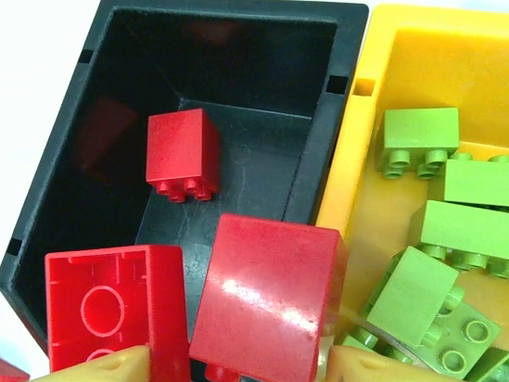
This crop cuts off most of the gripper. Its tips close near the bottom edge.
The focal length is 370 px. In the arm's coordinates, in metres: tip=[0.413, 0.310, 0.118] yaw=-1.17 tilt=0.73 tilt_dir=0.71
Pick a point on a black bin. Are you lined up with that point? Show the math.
Black bin: at (55, 213)
Spot straight below the gripper: (241, 364)
Gap right in the picture ≈ -0.093 m
Gap up in the picture ≈ 0.056 m
Picture right, in the arm's axes = (cos(yaw), sin(yaw)) = (cos(-1.17), sin(-1.17)) = (0.390, -0.921)
Picture up, in the arm's axes = (-sin(yaw), cos(yaw)) = (0.921, 0.390)
Move = gap right × picture right + gap up × picture up = -0.093 × (0.390, -0.921) + 0.056 × (0.921, 0.390) = (0.015, 0.107) m
New position = tip + move = (0.413, 0.310) + (0.015, 0.107) = (0.428, 0.417) m
Length of the move = √(0.015² + 0.107²) = 0.108 m
Lined up (within 0.02 m)? 0.108 ≥ 0.02, so no
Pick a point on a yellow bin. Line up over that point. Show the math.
Yellow bin: at (406, 56)
Spot straight below the gripper: (241, 364)
Gap right in the picture ≈ 0.055 m
Gap up in the picture ≈ 0.105 m
Picture right, in the arm's axes = (cos(yaw), sin(yaw)) = (cos(-1.17), sin(-1.17)) = (0.390, -0.921)
Picture up, in the arm's axes = (-sin(yaw), cos(yaw)) = (0.921, 0.390)
Move = gap right × picture right + gap up × picture up = 0.055 × (0.390, -0.921) + 0.105 × (0.921, 0.390) = (0.118, -0.010) m
New position = tip + move = (0.413, 0.310) + (0.118, -0.010) = (0.531, 0.300) m
Length of the move = √(0.118² + (-0.010)²) = 0.118 m
Lined up to begin with (within 0.02 m)? 0.118 ≥ 0.02, so no
